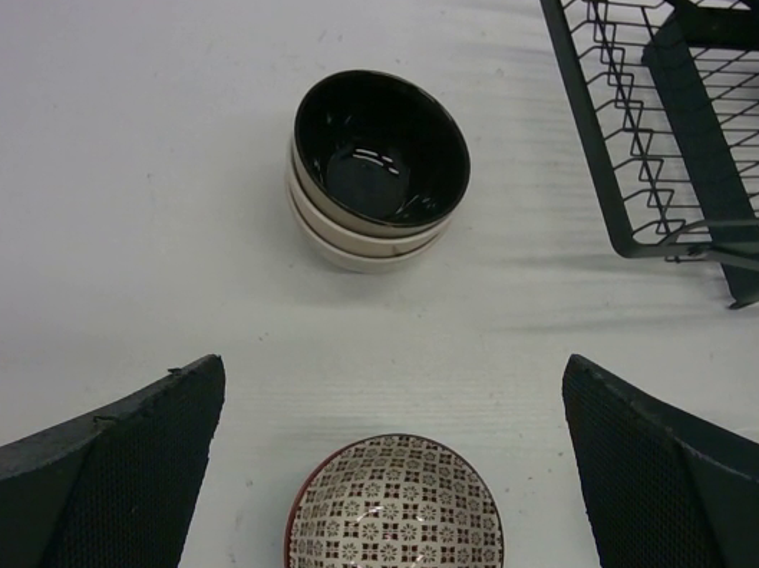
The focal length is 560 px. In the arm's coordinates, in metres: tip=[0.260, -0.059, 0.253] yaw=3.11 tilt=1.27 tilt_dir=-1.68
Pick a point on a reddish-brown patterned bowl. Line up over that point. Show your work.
Reddish-brown patterned bowl: at (395, 542)
Spot straight below the gripper: (328, 475)
Gap right in the picture: about 0.047 m
Gap up in the picture: about -0.034 m
Picture right, in the arm's axes = (cos(yaw), sin(yaw)) = (cos(3.11), sin(3.11)) = (-1.000, 0.032)
Picture up, in the arm's axes = (-sin(yaw), cos(yaw)) = (-0.032, -1.000)
Move = gap right * picture right + gap up * picture up = 0.047 * (-1.000, 0.032) + (-0.034) * (-0.032, -1.000) = (-0.046, 0.036) m
Target = tip + move = (0.260, -0.059) + (-0.046, 0.036) = (0.214, -0.023) m
Distance to move = sqrt((-0.046)^2 + 0.036^2) = 0.058 m
Lined up before the move (within 0.02 m)? 0.058 >= 0.02, so no
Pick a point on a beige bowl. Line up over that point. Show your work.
Beige bowl: at (353, 263)
Spot straight below the gripper: (328, 475)
Gap right in the picture: about 0.010 m
Gap up in the picture: about 0.137 m
Picture right, in the arm's axes = (cos(yaw), sin(yaw)) = (cos(3.11), sin(3.11)) = (-1.000, 0.032)
Picture up, in the arm's axes = (-sin(yaw), cos(yaw)) = (-0.032, -1.000)
Move = gap right * picture right + gap up * picture up = 0.010 * (-1.000, 0.032) + 0.137 * (-0.032, -1.000) = (-0.014, -0.137) m
Target = tip + move = (0.260, -0.059) + (-0.014, -0.137) = (0.246, -0.196) m
Distance to move = sqrt((-0.014)^2 + (-0.137)^2) = 0.138 m
Lined up before the move (within 0.02 m)? 0.138 >= 0.02, so no
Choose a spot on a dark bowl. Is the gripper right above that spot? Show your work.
Dark bowl: at (382, 155)
Spot straight below the gripper: (328, 475)
Gap right in the picture: about 0.024 m
Gap up in the picture: about 0.214 m
Picture right, in the arm's axes = (cos(yaw), sin(yaw)) = (cos(3.11), sin(3.11)) = (-1.000, 0.032)
Picture up, in the arm's axes = (-sin(yaw), cos(yaw)) = (-0.032, -1.000)
Move = gap right * picture right + gap up * picture up = 0.024 * (-1.000, 0.032) + 0.214 * (-0.032, -1.000) = (-0.031, -0.213) m
Target = tip + move = (0.260, -0.059) + (-0.031, -0.213) = (0.229, -0.272) m
Distance to move = sqrt((-0.031)^2 + (-0.213)^2) = 0.215 m
Lined up (within 0.02 m)? 0.215 >= 0.02, so no
